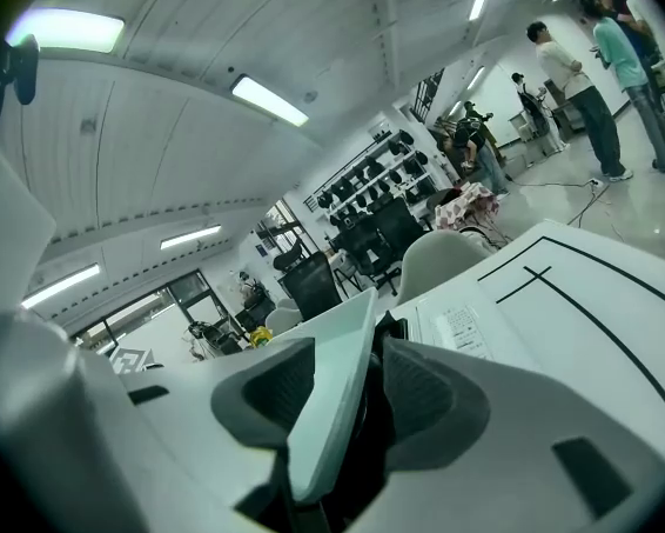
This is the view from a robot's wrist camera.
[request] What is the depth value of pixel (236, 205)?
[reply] Pixel (236, 205) sits about 318.6 cm away.
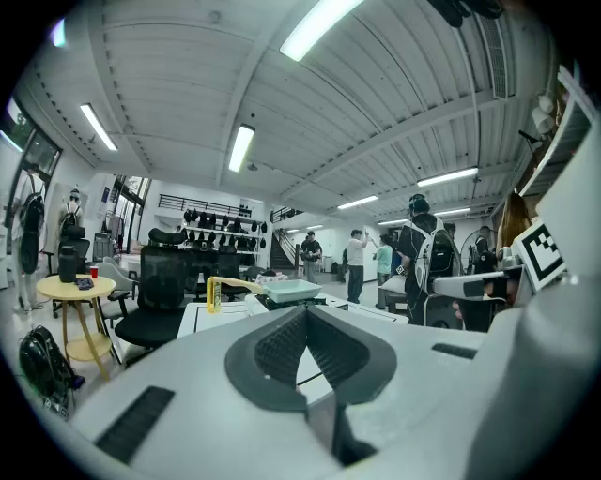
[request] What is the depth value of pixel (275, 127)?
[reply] Pixel (275, 127) sits about 175.4 cm away.
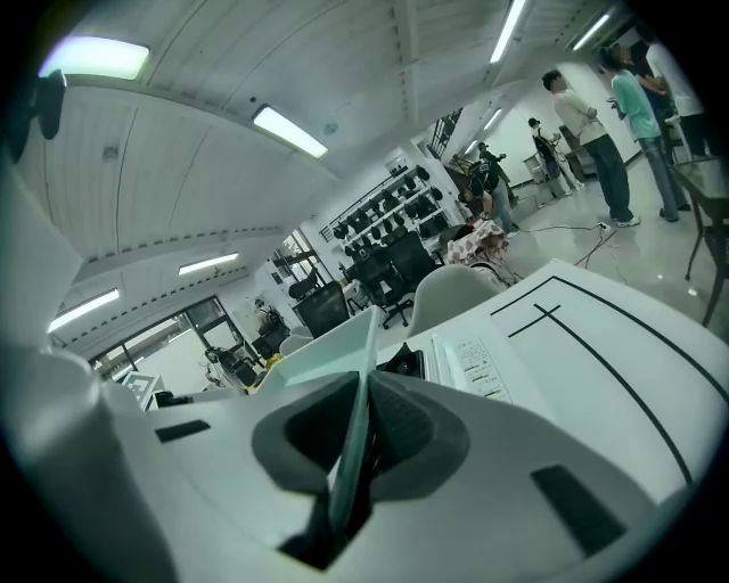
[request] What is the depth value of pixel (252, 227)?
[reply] Pixel (252, 227) sits about 290.0 cm away.
